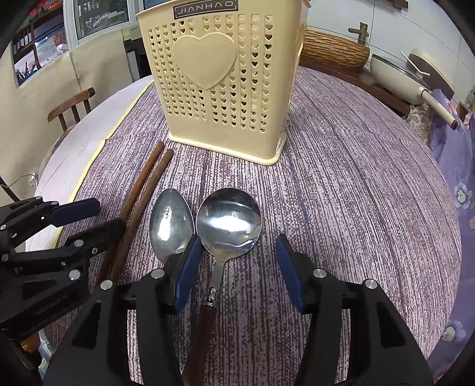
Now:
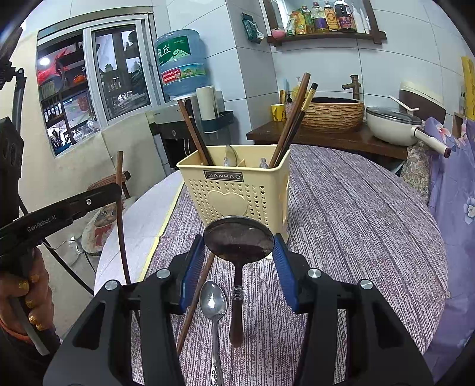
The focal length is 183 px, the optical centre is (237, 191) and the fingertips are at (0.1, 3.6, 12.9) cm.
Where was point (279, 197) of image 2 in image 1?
[295, 41]
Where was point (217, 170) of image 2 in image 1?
[195, 1]
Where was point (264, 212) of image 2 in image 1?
[265, 65]
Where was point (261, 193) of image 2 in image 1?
[265, 29]
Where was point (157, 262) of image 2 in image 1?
[95, 172]
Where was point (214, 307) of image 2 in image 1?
[172, 237]
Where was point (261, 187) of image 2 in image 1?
[268, 17]
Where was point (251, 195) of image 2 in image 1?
[247, 33]
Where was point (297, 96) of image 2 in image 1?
out of view
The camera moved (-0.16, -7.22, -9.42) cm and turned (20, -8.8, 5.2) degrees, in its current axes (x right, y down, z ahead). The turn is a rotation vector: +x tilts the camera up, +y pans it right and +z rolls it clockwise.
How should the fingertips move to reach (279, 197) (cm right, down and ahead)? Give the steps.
In image 1: (295, 41)
Lens distortion: too large to triangulate
Depth ≈ 20.3 cm
Right of the camera = (x − centre x) × depth / focal length = (279 − 237) × 20.3 / 183 = 4.7 cm
Down from the camera = (y − centre y) × depth / focal length = (197 − 191) × 20.3 / 183 = 0.7 cm
Offset = (right, down, depth) − fingertips = (4.7, 0.7, 20.3) − (0.1, 3.6, 12.9) = (4.6, -2.9, 7.4) cm
If I closed now, would that point be between the fingertips? no
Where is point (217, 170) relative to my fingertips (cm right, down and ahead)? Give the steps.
In image 1: (195, 1)
Lens distortion: too large to triangulate
Depth ≈ 20.8 cm
Right of the camera ≈ -2.4 cm
Down from the camera ≈ -2.5 cm
Offset = (right, down, depth) − fingertips = (-2.4, -2.5, 20.8) − (0.1, 3.6, 12.9) = (-2.5, -6.1, 7.9) cm
If I closed now, would that point be between the fingertips? no
